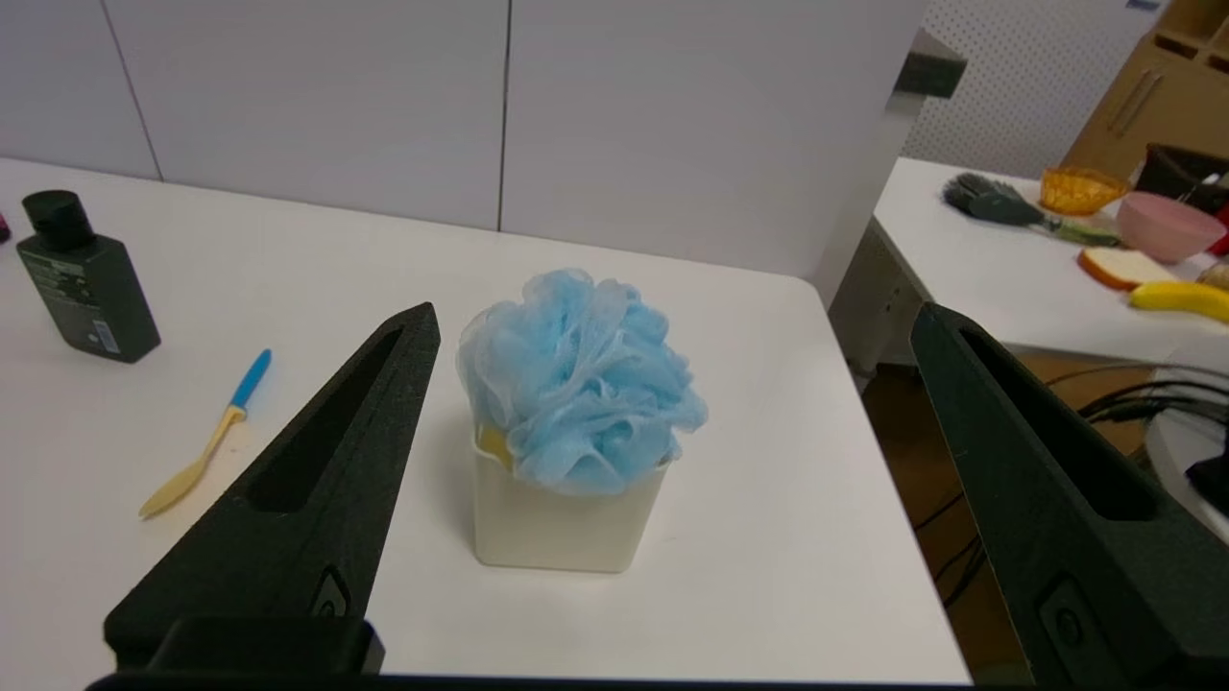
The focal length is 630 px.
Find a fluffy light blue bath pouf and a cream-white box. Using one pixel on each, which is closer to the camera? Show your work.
Fluffy light blue bath pouf: at (576, 379), depth ≈ 31.8 cm
Cream-white box: at (563, 522), depth ≈ 38.9 cm
Depths: 31.8 < 38.9
Closer to the camera: fluffy light blue bath pouf
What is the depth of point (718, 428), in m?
0.570
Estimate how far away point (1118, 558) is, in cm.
6.7
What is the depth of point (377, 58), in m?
0.645
